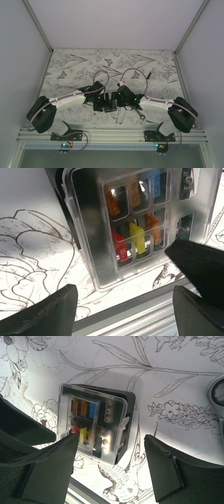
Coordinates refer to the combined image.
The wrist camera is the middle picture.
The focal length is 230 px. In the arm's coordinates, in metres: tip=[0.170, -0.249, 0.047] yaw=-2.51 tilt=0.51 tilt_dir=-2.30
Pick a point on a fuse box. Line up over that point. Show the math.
Fuse box: pixel (139, 207)
Where the gripper would land: (115, 285)
Gap right in the picture ≈ 0.016 m
Gap up in the picture ≈ 0.053 m
Picture right, in the arm's axes = (cos(yaw), sin(yaw)) = (cos(-2.51), sin(-2.51)) = (-0.807, -0.590)
Picture up, in the arm's axes = (-sin(yaw), cos(yaw)) = (0.590, -0.807)
Move = gap right * picture right + gap up * picture up = 0.016 * (-0.807, -0.590) + 0.053 * (0.590, -0.807) = (0.018, -0.052) m
New position = tip + move = (0.170, -0.249) + (0.018, -0.052) = (0.188, -0.301) m
Length of the move = sqrt(0.018^2 + (-0.052)^2) = 0.055 m
Lined up already (within 0.02 m)? 0.055 >= 0.02, so no
